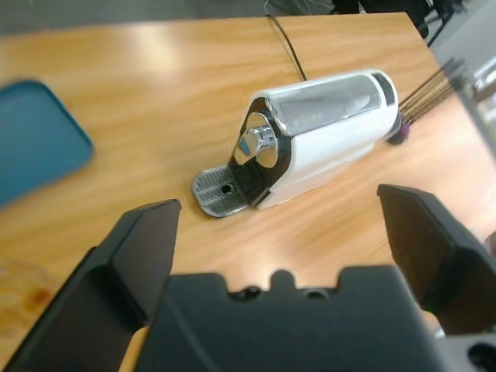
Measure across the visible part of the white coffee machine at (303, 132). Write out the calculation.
Actual size ≈ 32.1 cm
Endpoints: (194, 181), (396, 91)
Size in the image = √((396 − 194)² + (181 − 91)²) = 221 px
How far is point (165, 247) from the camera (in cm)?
10.5
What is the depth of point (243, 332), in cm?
4.7
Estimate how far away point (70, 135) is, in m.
0.376
